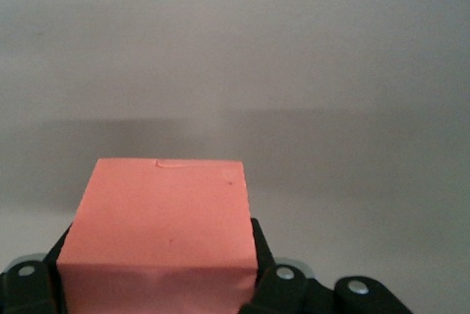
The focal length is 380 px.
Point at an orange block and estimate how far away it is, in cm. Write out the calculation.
Location: (158, 255)
Opposite edges: (64, 246), (254, 246)
Apparent size = 254 − 64 = 190 px
True size ≈ 6.0 cm
Depth = focal length × true size ÷ apparent size = 380 × 6.0 ÷ 190 = 12.0 cm
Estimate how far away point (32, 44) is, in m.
0.229
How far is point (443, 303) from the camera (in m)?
0.323
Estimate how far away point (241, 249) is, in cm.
11.8
